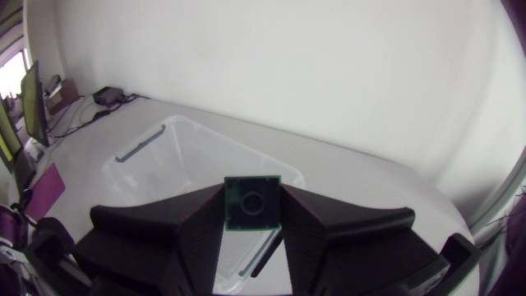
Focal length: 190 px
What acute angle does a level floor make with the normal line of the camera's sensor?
43 deg

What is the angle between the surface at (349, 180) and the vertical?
90 deg

